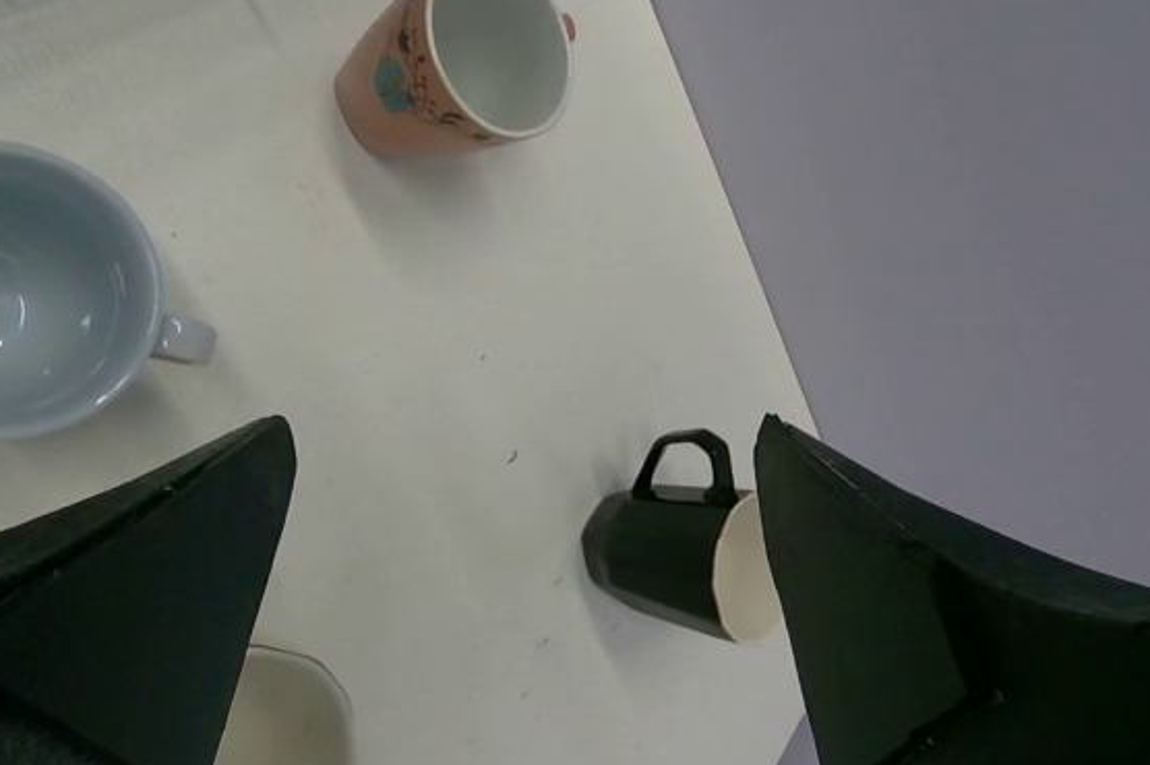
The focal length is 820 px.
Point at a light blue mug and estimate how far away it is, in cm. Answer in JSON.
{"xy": [9, 288], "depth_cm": 28.9}
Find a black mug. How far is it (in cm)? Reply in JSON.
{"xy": [671, 559], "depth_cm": 44.5}
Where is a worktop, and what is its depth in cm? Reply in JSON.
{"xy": [495, 300], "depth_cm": 47.1}
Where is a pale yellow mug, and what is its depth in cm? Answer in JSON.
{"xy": [284, 735], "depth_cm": 27.9}
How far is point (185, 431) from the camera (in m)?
0.352
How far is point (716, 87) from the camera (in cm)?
58.3
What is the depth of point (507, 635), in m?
0.467
